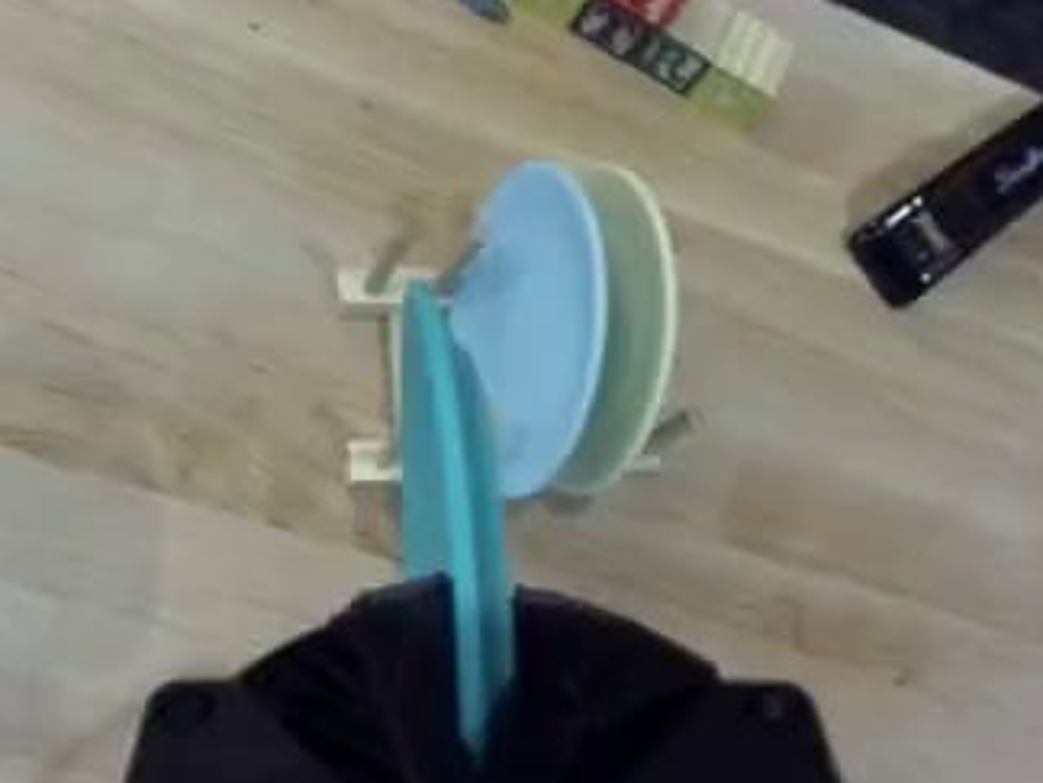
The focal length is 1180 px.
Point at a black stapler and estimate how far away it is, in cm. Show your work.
Location: (996, 188)
Endpoints: (975, 147), (1021, 214)
Span in pixels = sqrt((1021 - 975)**2 + (214 - 147)**2) = 81 px
Real span ~ 3.4 cm
Depth = focal length * real span / span in pixels = 1180 * 3.4 / 81 = 49.5 cm
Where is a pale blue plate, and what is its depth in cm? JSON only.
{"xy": [532, 314], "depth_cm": 39.9}
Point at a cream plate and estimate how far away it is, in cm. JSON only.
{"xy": [638, 304], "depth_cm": 38.1}
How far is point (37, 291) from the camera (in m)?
0.428
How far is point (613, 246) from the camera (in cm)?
39.3
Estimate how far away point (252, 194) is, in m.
0.457
